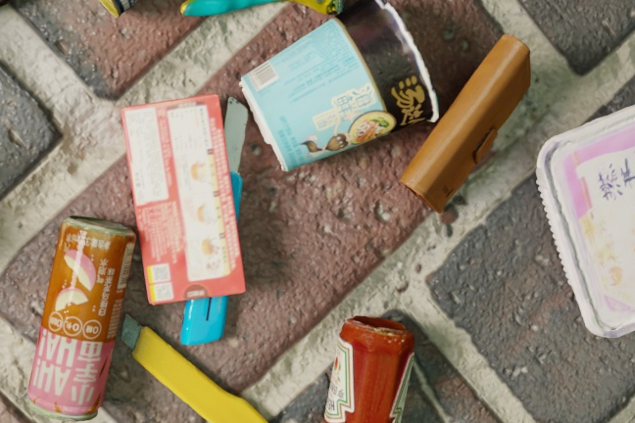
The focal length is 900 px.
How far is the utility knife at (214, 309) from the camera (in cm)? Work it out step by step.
Edge pixels: (241, 102), (200, 344)
Actual size parallel to the image plane: about 19.3 cm
Size in pixels = sqrt((241 - 200)^2 + (344 - 102)^2) = 245 px
Distance from the camera = focal length * actual size / size in pixels = 900 * 19.3 / 245 = 70.9 cm
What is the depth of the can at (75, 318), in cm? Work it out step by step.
Edge pixels: (99, 219), (59, 418)
Actual size parallel to the image plane: about 15.4 cm
Size in pixels = sqrt((99 - 59)^2 + (418 - 219)^2) = 203 px
Distance from the camera = focal length * actual size / size in pixels = 900 * 15.4 / 203 = 68.3 cm
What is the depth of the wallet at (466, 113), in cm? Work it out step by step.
Edge pixels: (527, 47), (419, 197)
Actual size parallel to the image plane: about 14.2 cm
Size in pixels = sqrt((527 - 419)^2 + (197 - 47)^2) = 185 px
Distance from the camera = focal length * actual size / size in pixels = 900 * 14.2 / 185 = 69.1 cm
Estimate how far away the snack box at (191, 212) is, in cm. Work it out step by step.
Edge pixels: (169, 100), (196, 298)
Actual size parallel to the image plane: about 15.3 cm
Size in pixels = sqrt((196 - 169)^2 + (298 - 100)^2) = 200 px
Distance from the camera = focal length * actual size / size in pixels = 900 * 15.3 / 200 = 68.8 cm
